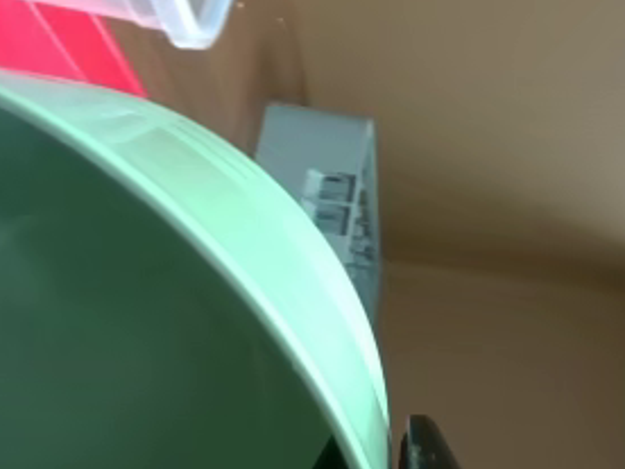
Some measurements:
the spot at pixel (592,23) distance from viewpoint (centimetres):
64.7
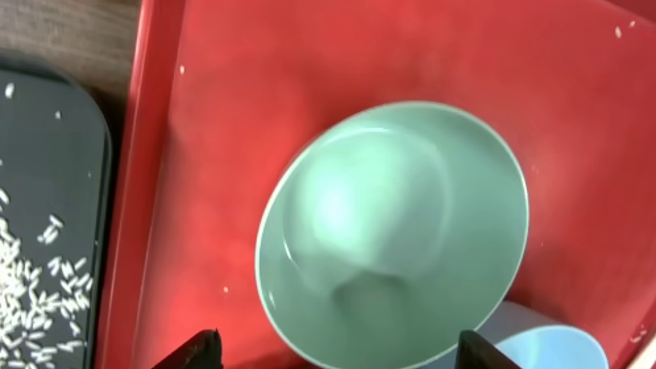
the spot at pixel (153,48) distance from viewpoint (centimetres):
16.1
